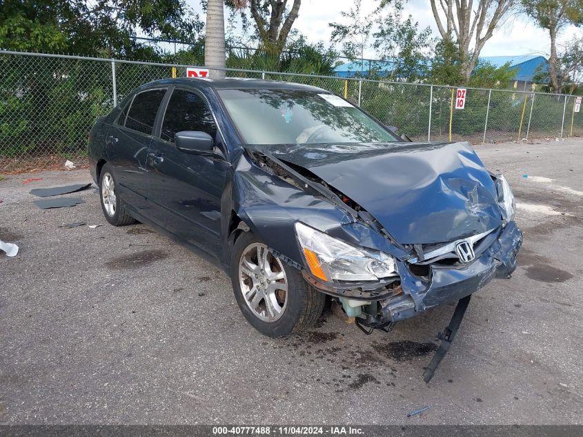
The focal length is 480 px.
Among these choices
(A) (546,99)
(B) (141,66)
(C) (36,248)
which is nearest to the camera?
(C) (36,248)

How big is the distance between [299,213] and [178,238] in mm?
1826

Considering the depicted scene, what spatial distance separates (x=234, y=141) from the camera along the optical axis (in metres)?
3.64

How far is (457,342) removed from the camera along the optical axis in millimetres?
3371

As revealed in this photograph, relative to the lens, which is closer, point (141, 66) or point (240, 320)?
point (240, 320)

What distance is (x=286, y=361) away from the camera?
308cm

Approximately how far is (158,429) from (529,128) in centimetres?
2172

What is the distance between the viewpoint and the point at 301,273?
293cm

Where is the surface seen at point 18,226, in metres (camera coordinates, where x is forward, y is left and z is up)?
(5.78, 3.27, -0.10)

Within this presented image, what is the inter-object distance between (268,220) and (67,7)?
34.6 feet

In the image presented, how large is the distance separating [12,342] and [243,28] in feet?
50.6

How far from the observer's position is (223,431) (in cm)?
246

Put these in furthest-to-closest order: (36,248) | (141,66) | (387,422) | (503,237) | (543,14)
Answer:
(543,14) → (141,66) → (36,248) → (503,237) → (387,422)

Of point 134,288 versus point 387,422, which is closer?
point 387,422

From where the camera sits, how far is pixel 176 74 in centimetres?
1043

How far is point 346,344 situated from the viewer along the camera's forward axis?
10.8 ft

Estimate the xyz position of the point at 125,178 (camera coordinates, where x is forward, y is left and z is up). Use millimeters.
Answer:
(5148, 1780, 428)

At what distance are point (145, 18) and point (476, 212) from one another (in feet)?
37.0

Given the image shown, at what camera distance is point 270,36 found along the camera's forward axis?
16359 millimetres

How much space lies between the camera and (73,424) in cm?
247

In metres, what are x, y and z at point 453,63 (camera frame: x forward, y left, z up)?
(18.94, -6.39, 6.09)

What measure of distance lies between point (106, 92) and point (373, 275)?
9.02 metres

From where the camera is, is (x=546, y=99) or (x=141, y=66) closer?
(x=141, y=66)
